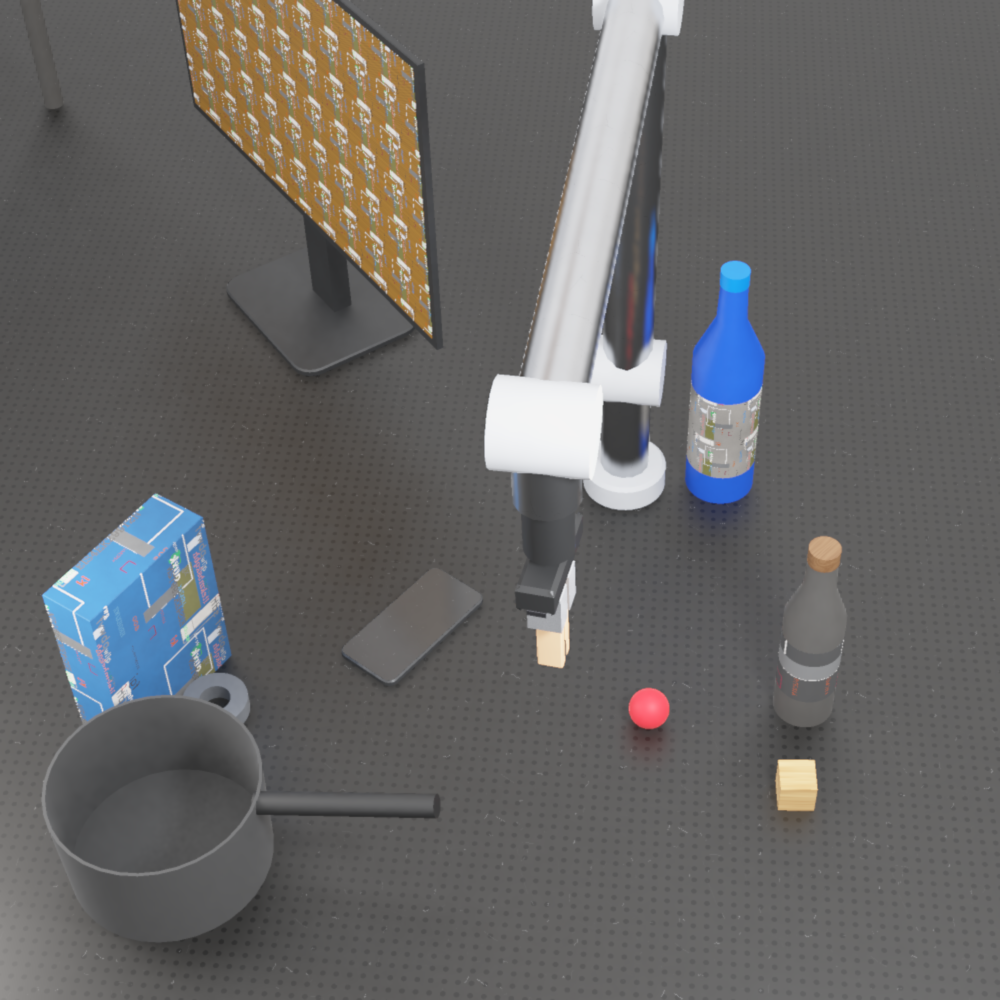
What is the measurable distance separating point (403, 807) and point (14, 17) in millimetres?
1706

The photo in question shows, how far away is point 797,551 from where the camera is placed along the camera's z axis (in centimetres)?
199.5

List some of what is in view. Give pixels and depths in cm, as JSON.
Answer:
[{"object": "phone", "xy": [411, 626], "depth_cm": 192.5}, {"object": "cube", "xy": [796, 785], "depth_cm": 174.0}]

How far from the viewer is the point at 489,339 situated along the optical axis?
7.401 ft

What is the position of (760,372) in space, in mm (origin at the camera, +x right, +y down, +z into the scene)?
(275, -135, 1932)

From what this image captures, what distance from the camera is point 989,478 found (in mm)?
2065

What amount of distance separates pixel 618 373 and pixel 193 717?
1.854 feet

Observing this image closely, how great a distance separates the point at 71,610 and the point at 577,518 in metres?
0.521

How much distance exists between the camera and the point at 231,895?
167.3cm

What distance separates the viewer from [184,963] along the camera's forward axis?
1.664 m

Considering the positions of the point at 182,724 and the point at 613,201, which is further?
the point at 182,724

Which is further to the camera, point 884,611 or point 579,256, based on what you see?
point 884,611

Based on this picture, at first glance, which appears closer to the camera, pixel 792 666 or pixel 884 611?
pixel 792 666

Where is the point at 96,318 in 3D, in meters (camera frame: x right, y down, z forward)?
(-0.508, -0.228, 2.305)

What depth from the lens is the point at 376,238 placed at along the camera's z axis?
80.30 inches

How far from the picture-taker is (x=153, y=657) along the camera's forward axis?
70.47 inches

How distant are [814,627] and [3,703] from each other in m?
0.825

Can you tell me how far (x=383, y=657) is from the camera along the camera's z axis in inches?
74.69
